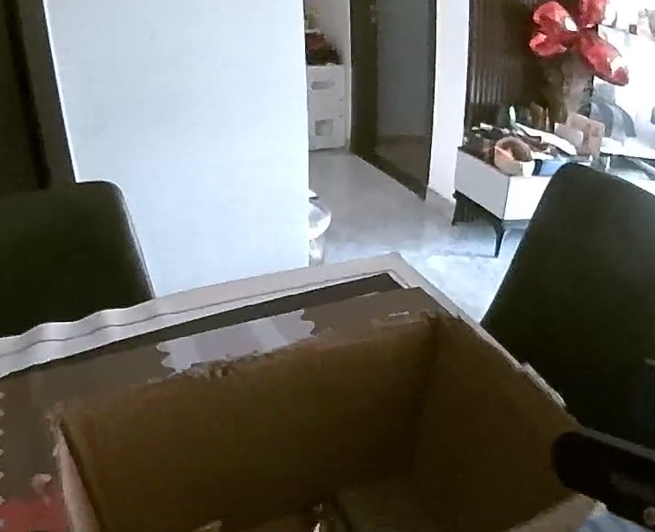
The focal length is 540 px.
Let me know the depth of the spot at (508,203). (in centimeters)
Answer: 229.5 cm
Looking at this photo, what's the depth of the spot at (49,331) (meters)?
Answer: 0.539 m
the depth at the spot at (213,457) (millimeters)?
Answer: 284 mm
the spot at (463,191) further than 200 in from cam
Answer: Nope
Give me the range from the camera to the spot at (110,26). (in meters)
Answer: 1.094 m
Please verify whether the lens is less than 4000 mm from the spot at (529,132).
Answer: Yep
